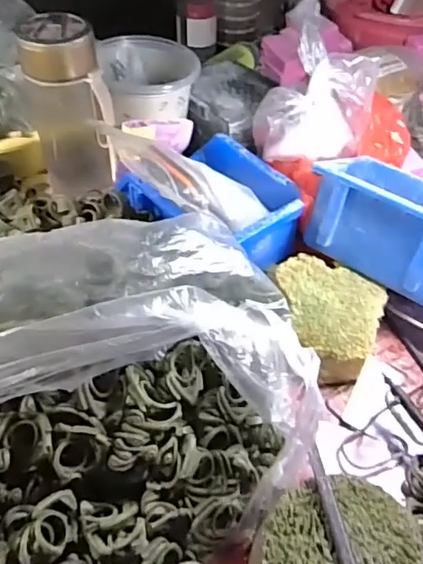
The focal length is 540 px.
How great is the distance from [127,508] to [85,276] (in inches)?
6.08

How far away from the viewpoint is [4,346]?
13.44 inches

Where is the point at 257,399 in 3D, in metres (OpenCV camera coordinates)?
(0.034, 0.083, 0.384)

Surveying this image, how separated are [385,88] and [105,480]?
1.949ft

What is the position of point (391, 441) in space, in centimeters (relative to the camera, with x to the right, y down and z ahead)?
(14.1, 12.3, 41.5)

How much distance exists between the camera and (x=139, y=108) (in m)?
0.547

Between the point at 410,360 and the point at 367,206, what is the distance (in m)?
0.143

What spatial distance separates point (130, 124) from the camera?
538 mm

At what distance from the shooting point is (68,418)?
1.195 feet

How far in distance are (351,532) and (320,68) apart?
0.429 metres

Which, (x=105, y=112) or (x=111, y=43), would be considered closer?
(x=105, y=112)

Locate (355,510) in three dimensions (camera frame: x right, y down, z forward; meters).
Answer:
(0.092, 0.144, 0.342)

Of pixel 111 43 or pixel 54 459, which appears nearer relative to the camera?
pixel 54 459

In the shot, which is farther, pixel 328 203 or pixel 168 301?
pixel 328 203

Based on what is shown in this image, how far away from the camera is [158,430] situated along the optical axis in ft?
1.212

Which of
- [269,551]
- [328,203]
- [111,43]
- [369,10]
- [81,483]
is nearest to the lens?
[269,551]

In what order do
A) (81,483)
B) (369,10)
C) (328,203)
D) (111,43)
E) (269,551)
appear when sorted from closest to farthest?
(269,551), (81,483), (328,203), (111,43), (369,10)

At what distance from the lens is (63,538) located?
0.344 m

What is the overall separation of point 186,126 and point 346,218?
216mm

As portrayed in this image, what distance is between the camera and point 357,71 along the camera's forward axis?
1.727 feet

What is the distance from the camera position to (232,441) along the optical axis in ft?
1.291

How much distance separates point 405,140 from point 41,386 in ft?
1.396

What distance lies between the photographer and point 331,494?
342 mm
